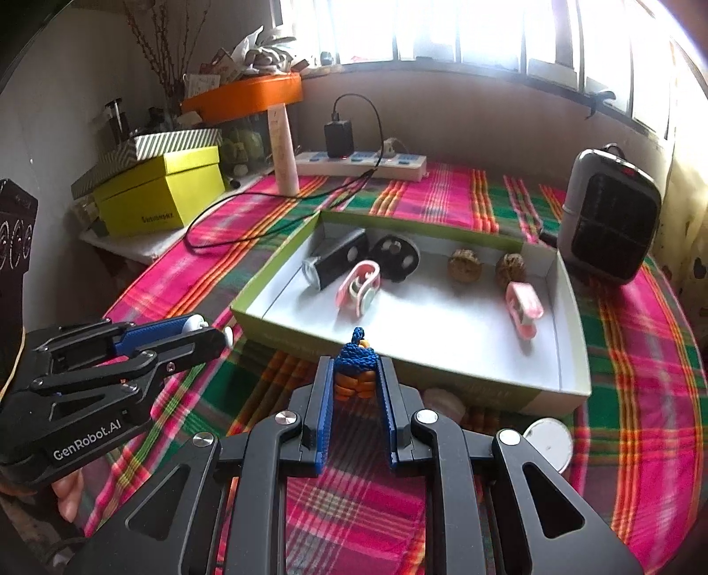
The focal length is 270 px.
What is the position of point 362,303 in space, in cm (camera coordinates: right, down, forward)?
(0.8, 0.5, 20.2)

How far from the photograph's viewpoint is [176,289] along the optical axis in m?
0.258

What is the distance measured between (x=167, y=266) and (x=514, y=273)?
1.265 ft

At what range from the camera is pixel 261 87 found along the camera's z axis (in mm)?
390

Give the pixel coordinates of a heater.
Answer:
(610, 220)

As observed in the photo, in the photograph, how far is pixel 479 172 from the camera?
0.431 meters

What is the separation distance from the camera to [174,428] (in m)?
0.148

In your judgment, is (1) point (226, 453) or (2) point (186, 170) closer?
(1) point (226, 453)

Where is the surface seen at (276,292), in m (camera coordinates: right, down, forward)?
(-0.064, -0.003, 0.225)

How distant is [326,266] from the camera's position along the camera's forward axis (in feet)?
0.732

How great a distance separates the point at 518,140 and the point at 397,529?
0.625 metres

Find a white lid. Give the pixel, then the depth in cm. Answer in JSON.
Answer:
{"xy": [546, 442], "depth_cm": 9.6}

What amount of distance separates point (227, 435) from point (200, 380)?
0.172ft

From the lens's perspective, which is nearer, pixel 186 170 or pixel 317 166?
pixel 186 170

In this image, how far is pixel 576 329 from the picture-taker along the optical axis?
140 millimetres

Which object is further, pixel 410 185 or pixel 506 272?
pixel 410 185

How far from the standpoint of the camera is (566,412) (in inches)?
4.68

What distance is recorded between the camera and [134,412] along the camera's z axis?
0.067 meters

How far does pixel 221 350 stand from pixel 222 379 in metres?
0.056
